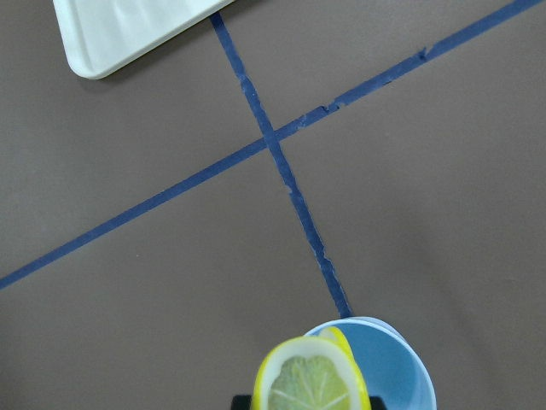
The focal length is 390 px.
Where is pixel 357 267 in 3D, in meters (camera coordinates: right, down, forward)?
(0.060, 0.046, 0.286)

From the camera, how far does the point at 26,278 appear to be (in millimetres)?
379

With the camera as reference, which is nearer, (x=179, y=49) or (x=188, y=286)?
(x=188, y=286)

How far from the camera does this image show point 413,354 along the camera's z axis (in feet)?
0.64

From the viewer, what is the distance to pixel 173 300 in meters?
0.33

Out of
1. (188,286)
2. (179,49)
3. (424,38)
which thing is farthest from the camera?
(179,49)

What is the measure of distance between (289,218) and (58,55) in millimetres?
300

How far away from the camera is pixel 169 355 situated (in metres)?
0.32

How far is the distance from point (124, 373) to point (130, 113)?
0.23 m

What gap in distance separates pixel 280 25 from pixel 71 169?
23.6 centimetres

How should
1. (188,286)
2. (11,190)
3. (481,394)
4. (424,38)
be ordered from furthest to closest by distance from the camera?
(11,190), (188,286), (424,38), (481,394)

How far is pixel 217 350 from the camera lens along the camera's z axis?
12.23 inches

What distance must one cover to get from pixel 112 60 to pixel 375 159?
26.6cm

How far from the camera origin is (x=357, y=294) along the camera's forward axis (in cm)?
28.3

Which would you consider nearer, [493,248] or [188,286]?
[493,248]

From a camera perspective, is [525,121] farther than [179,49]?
No

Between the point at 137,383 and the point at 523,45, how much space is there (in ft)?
1.27

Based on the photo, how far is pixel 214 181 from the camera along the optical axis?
330 millimetres

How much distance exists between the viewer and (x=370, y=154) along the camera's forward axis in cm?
29.3

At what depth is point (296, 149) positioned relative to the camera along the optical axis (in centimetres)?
31.1

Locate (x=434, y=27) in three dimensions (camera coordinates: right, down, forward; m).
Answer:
(0.118, -0.130, 0.290)

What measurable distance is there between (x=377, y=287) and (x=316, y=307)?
47 millimetres

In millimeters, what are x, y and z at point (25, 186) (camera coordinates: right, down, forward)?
(-249, -17, 394)
